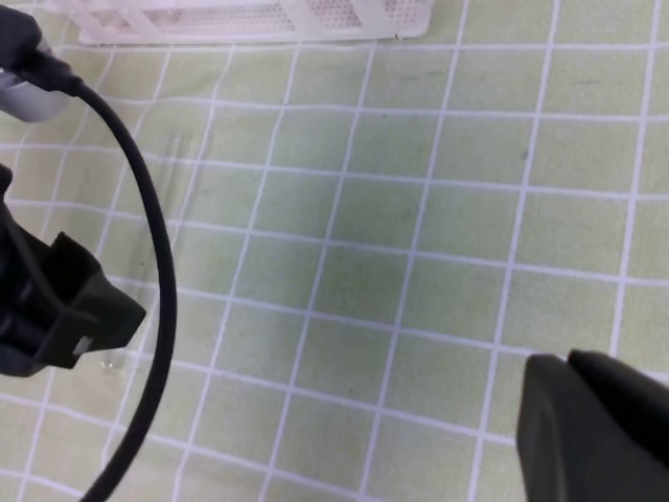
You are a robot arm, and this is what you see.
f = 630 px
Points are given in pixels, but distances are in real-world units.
1. how far the spot at pixel (460,228) from the spot at pixel (191,483)
18.3 cm
2. Estimate the distance from the camera to the spot at pixel (460,228).
31.1 cm
3. So how far away from us is the spot at pixel (417,457) in this picture?
28.5 cm
